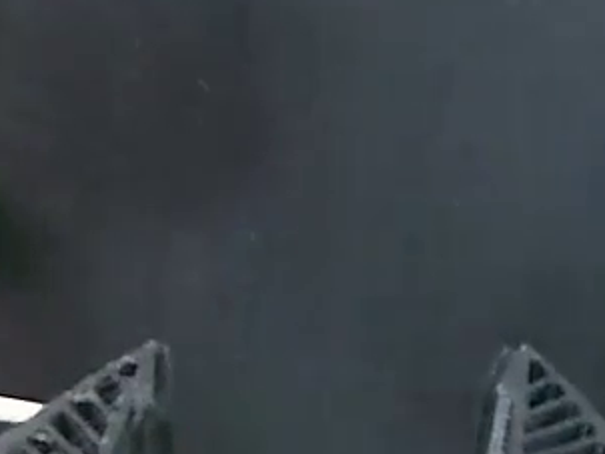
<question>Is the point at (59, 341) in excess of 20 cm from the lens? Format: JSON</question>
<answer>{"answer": true}</answer>
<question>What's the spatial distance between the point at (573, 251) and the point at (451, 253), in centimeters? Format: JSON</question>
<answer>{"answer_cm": 3.9}</answer>
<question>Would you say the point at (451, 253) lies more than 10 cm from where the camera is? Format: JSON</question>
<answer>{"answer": true}</answer>
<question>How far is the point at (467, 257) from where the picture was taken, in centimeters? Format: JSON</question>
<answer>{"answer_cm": 28.7}</answer>
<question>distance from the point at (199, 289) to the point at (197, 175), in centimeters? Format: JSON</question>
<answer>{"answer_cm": 3.6}</answer>
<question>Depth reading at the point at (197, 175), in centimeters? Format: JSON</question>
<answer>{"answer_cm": 28.2}</answer>
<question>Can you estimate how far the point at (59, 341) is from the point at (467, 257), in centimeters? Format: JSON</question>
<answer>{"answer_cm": 12.7}</answer>
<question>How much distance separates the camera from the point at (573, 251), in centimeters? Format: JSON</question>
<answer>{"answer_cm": 29.2}</answer>
